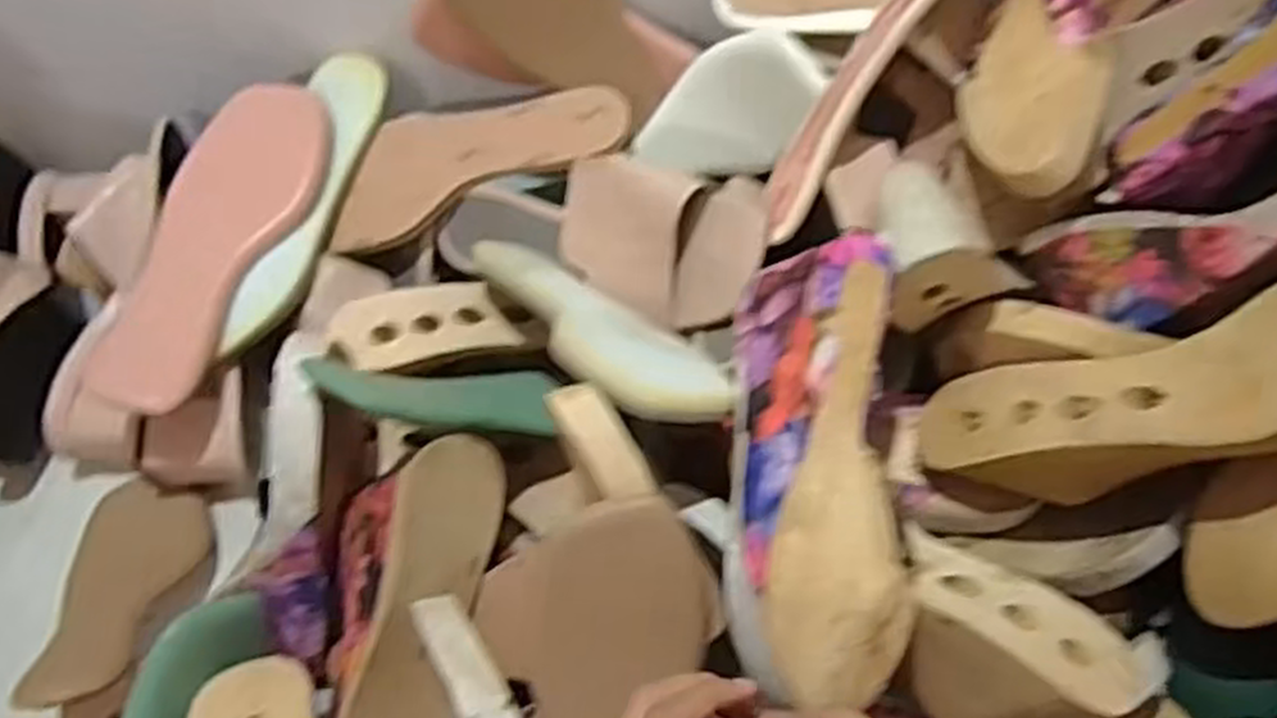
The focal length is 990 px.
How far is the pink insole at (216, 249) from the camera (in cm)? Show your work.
Edge pixels: (306, 88), (109, 405)
Physical size ≈ 23.3 cm
Size in pixels = sqrt((306 - 109)^2 + (405 - 88)^2) = 373 px
Distance = focal length * physical size / size in pixels = 990 * 23.3 / 373 = 61.8 cm
